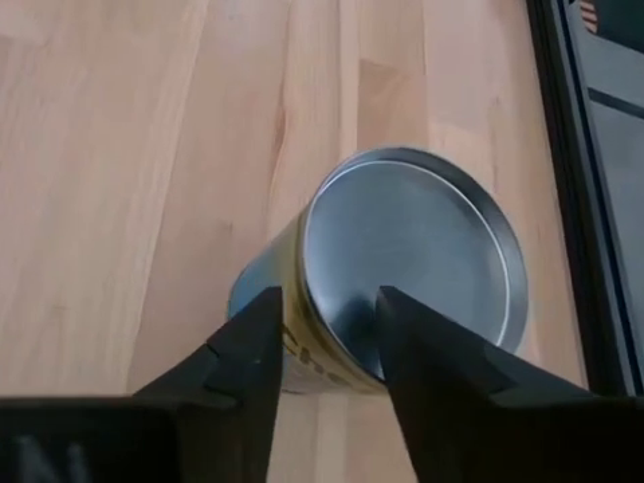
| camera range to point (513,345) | 0.115 m |
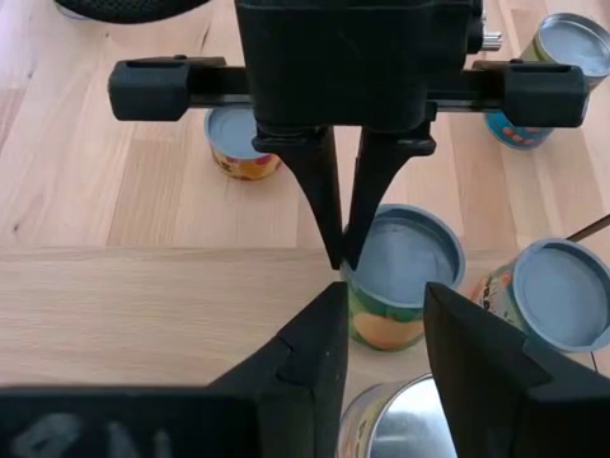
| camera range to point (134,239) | 0.322 m |
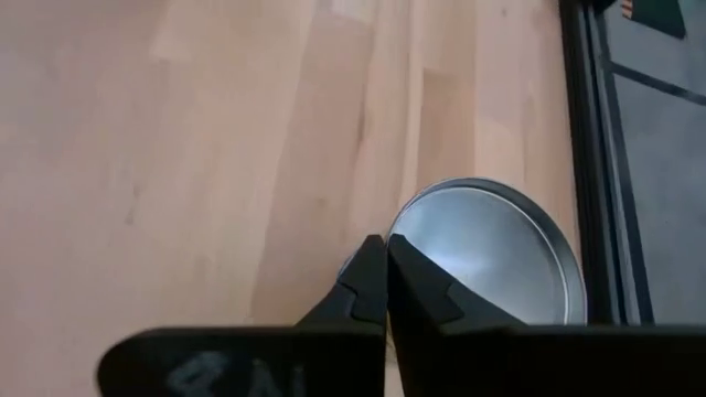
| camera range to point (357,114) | 0.255 m |
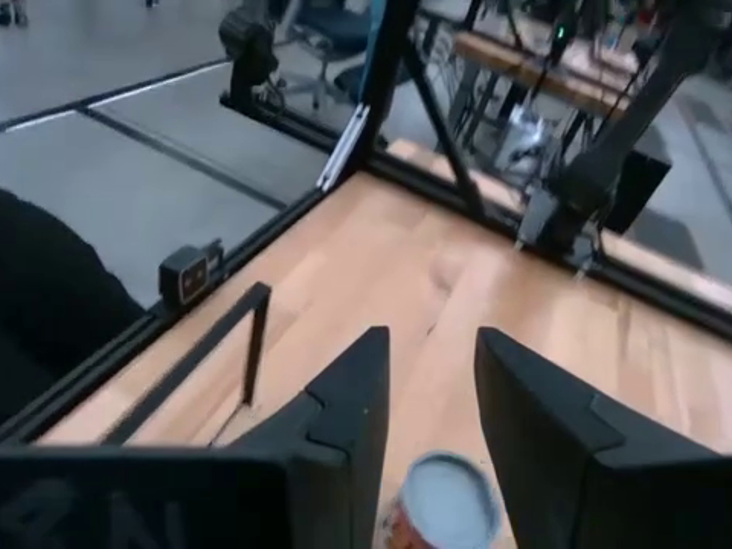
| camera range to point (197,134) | 2.547 m |
